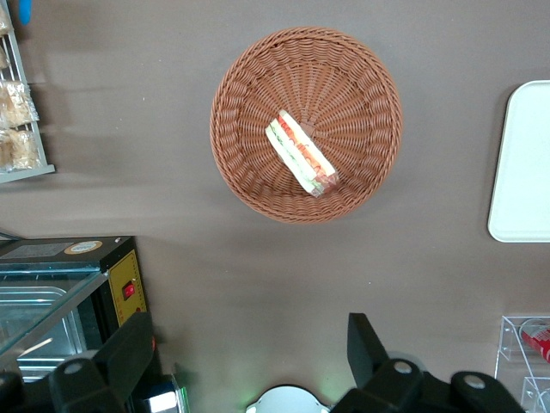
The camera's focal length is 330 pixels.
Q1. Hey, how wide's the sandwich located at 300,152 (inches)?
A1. 2.0 in.

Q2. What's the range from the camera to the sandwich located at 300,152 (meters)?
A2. 0.485 m.

